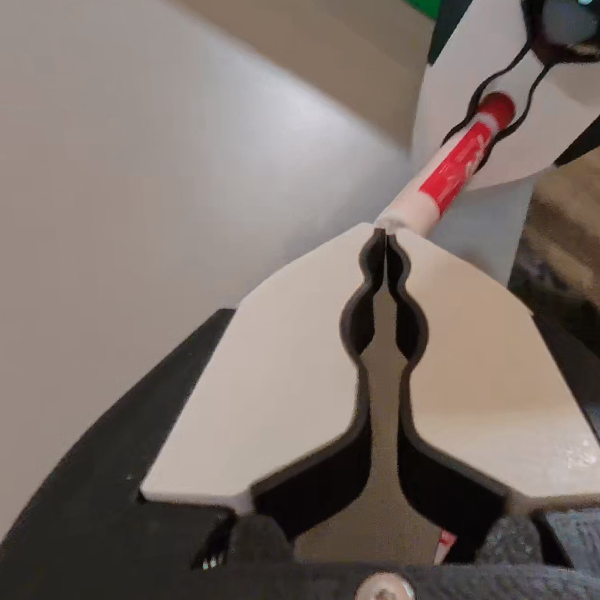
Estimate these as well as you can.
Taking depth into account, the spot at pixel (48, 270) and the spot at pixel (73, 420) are 0.054 m apart.
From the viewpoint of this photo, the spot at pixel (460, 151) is 0.187 m away.
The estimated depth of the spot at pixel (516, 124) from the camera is 0.187 m.
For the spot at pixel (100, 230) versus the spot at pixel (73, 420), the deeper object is the spot at pixel (100, 230).
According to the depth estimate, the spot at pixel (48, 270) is 0.194 m from the camera.
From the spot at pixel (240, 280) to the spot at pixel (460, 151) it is 0.104 m.
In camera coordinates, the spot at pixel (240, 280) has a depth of 0.214 m.
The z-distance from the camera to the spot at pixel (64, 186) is 0.209 m.
